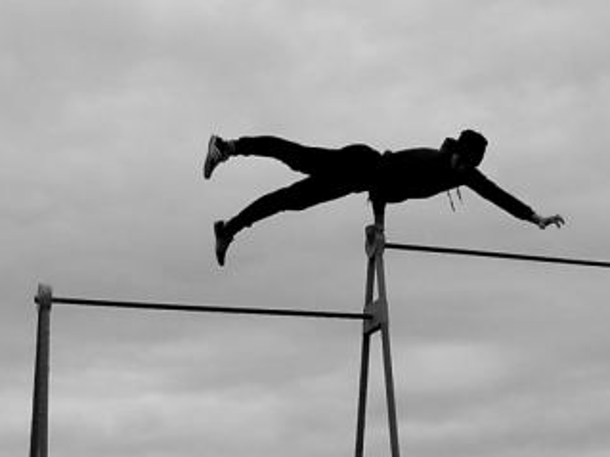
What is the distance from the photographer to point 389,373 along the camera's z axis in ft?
30.2

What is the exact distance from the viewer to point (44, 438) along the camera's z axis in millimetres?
8481

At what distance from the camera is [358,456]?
9.67m

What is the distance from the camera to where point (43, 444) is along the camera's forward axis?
847 centimetres

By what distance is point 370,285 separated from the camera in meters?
9.71

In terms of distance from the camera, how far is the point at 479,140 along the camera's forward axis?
9320mm
